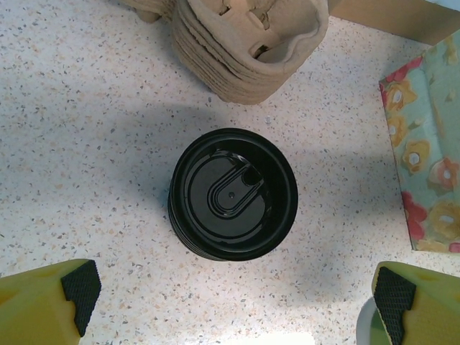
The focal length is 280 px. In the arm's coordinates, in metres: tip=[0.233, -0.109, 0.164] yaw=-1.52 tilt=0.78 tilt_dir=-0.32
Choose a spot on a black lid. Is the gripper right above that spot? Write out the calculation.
Black lid: at (232, 204)
Where the gripper would land: (172, 254)
Gap right in the image ≈ 0.034 m
Gap up in the image ≈ 0.037 m
Image right, in the arm's axes = (cos(yaw), sin(yaw)) = (cos(-1.52), sin(-1.52)) = (0.051, -0.999)
Image up, in the arm's axes = (-sin(yaw), cos(yaw)) = (0.999, 0.051)
Move = gap right × image right + gap up × image up = 0.034 × (0.051, -0.999) + 0.037 × (0.999, 0.051) = (0.039, -0.032) m
Target = tip + move = (0.233, -0.109) + (0.039, -0.032) = (0.272, -0.141) m
Distance to move = √(0.039² + (-0.032)²) = 0.050 m
Lined up (within 0.02 m)? 0.050 ≥ 0.02, so no
